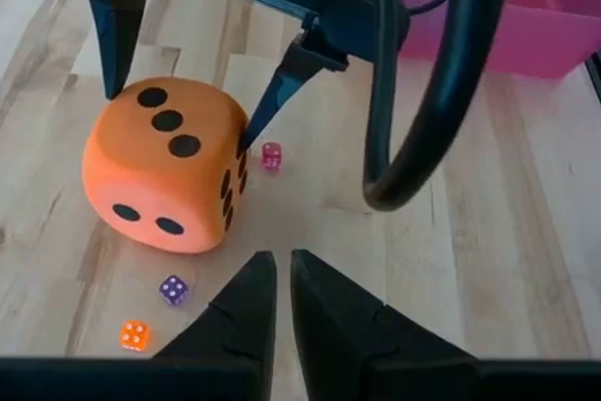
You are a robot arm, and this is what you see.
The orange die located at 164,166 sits 5.2 in from the gripper's fingertips.
